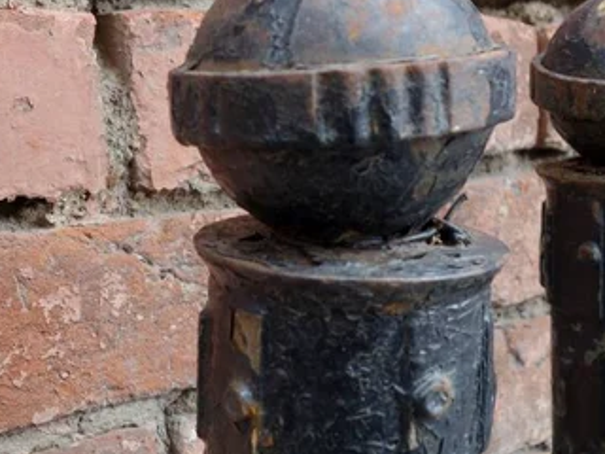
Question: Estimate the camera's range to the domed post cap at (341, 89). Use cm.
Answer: About 48.8 cm.

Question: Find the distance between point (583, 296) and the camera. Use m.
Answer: Roughly 0.727 m.

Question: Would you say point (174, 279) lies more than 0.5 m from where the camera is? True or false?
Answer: True.

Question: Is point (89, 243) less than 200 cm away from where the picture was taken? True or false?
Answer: True.

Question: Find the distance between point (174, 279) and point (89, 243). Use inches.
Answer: My estimate is 1.9 in.

